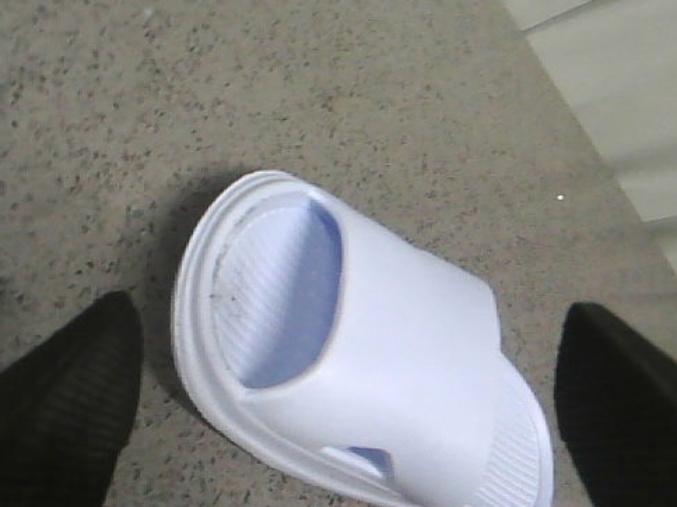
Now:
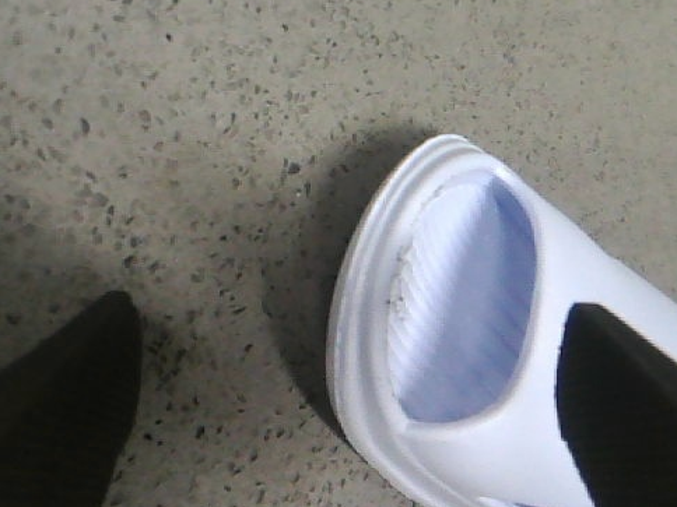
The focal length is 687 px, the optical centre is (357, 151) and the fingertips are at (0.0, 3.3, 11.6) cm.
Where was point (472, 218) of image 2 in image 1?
[299, 235]
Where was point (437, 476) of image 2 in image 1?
[283, 437]
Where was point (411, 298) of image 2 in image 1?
[245, 299]
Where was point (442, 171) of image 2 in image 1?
[252, 195]
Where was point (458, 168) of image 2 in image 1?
[268, 193]
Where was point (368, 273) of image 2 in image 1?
[194, 277]
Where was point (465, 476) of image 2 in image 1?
[300, 429]
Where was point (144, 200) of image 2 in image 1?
[7, 248]
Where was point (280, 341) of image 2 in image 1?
[140, 350]
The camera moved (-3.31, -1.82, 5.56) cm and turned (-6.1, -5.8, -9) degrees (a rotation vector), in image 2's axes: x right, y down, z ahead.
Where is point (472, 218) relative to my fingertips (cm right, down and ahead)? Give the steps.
Match in image 1: (299, 235)
Lens distortion: small
Corrected for the turn = (299, 235) rotated by (6.1, 5.8, 9) degrees = (362, 157)
Parallax in x = 362 − 472 = -110 px
Pixels from centre = 362 − 357 = 5 px
Depth = (focal length × move right − pixels from centre × move ahead) / parallax = (687 × (-3.31) − 5 × 5.56) / (-110) = (-2273.97 − 27.8) / (-110) = -2301.77 / (-110) = 20.9 cm
Right of the camera = (x − centre x) × depth / focal length = (472 − 357) × 20.9 / 687 = 3.5 cm
Down from the camera = (y − centre y) × depth / focal length = (218 − 151) × 20.9 / 687 = 2.0 cm
From the fingertips = (right, down, depth) − fingertips = (3.5, 2.0, 20.9) − (0.0, 3.3, 11.6) = (3.5, -1.3, 9.3) cm
Between the fingers? no
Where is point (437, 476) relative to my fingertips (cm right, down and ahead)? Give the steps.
Match in image 1: (283, 437)
Lens distortion: small
Corrected for the turn = (283, 437) rotated by (6.1, 5.8, 9) degrees = (318, 344)
Parallax in y = 344 − 476 = -132 px
Pixels from centre = 344 − 151 = 193 px
Depth = (focal length × move down − pixels from centre × move ahead) / parallax = (687 × (-1.82) − 193 × 5.56) / (-132) = (-1250.34 − 1073.08) / (-132) = -2323.42 / (-132) = 17.6 cm
Right of the camera = (x − centre x) × depth / focal length = (437 − 357) × 17.6 / 687 = 2.0 cm
Down from the camera = (y − centre y) × depth / focal length = (476 − 151) × 17.6 / 687 = 8.3 cm
From the fingertips = (right, down, depth) − fingertips = (2.0, 8.3, 17.6) − (0.0, 3.3, 11.6) = (2.0, 5.0, 6.0) cm
Between the fingers? no
